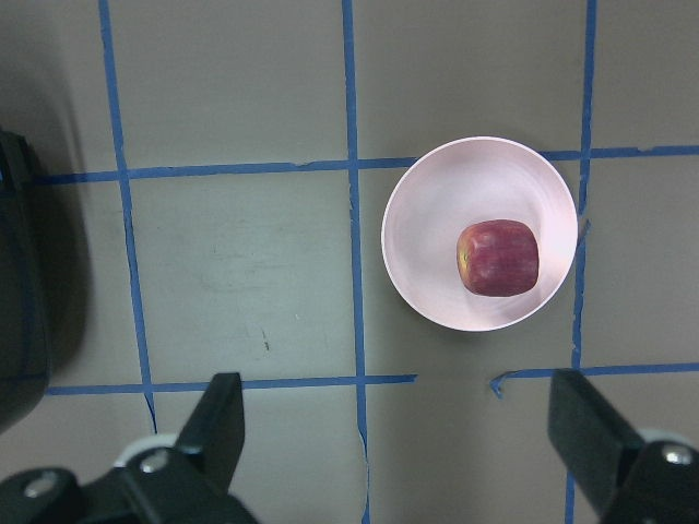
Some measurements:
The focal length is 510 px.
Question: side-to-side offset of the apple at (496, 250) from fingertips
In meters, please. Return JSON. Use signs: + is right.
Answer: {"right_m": 0.106}

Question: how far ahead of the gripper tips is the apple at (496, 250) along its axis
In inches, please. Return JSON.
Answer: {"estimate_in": 12.2}

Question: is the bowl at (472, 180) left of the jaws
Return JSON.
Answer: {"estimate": false}

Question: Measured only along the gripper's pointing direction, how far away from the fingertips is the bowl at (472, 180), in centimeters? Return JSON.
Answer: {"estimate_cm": 38.2}

